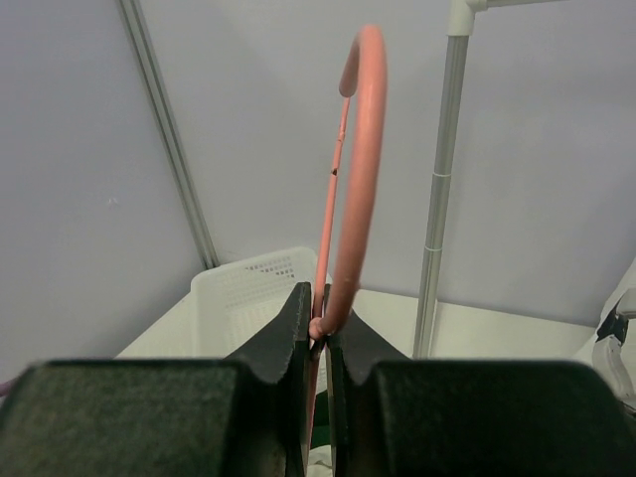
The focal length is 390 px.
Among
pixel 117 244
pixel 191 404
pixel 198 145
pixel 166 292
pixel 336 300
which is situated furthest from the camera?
pixel 166 292

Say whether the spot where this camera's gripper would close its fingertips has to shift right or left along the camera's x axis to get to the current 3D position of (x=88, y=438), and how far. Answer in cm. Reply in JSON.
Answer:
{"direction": "left", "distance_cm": 1.6}

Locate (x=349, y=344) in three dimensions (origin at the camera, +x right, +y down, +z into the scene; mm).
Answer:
(6, 23, 88)

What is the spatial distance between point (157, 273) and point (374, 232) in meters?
0.518

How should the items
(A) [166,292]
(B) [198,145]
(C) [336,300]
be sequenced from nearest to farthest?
(C) [336,300] < (B) [198,145] < (A) [166,292]

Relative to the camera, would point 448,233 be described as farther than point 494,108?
Yes

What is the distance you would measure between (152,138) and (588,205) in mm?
846

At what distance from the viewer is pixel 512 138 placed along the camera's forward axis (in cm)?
59.7

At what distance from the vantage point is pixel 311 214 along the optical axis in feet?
2.747

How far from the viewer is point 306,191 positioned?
81.2 centimetres

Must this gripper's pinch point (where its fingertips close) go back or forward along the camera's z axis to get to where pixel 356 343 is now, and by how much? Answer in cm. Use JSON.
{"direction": "back", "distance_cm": 6.0}

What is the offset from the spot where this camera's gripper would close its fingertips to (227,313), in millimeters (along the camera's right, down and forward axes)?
(-204, 134, 693)

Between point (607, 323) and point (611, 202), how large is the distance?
190 mm

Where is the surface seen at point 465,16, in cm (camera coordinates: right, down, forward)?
(13.7, -21.6, 36.7)

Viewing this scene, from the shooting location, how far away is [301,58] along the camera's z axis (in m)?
0.672

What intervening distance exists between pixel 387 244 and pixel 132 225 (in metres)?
0.546

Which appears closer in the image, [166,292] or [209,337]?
[209,337]

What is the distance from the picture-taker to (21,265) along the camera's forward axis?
65.1 cm

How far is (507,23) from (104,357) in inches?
37.12

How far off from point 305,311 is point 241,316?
75.1 cm

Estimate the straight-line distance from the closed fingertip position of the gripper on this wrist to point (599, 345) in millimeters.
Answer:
535

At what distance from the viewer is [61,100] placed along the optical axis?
0.672 meters

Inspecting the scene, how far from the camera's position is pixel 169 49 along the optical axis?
77.6 cm

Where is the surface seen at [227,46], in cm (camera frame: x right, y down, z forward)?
(-17.7, -36.6, 72.0)

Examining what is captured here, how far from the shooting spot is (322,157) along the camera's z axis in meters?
0.755

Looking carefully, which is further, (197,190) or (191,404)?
(197,190)

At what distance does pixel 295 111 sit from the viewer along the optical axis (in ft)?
2.394
